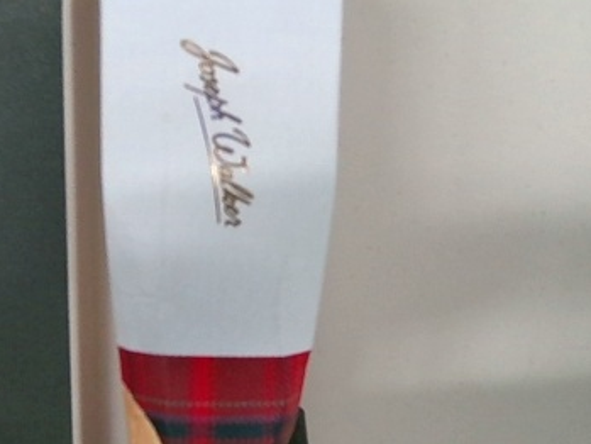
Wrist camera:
Question: Tell me the distance from the camera to pixel (386,294). Report lengths in meters. Format: JSON
Answer: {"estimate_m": 0.213}

Question: From where this photo was taken, how far away is pixel (44,412)? Report lengths in meters. Format: JSON
Answer: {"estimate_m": 0.213}

Question: Give the pixel coordinates of the red cookie box. Format: JSON
Answer: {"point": [220, 148]}

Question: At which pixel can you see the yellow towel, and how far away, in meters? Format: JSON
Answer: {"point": null, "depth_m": null}

